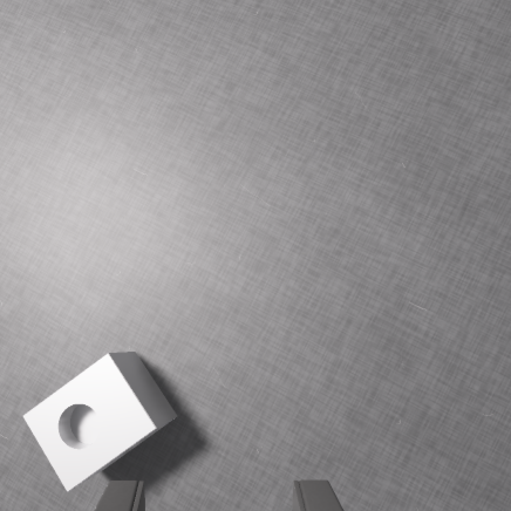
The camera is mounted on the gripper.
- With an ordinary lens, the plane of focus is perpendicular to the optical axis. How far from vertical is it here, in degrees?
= 79
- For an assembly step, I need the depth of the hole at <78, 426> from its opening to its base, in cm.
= 1.5
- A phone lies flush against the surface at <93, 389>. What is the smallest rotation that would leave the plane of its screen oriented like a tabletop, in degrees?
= 0
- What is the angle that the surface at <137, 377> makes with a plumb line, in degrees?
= 0
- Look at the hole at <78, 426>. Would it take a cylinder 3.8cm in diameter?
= No
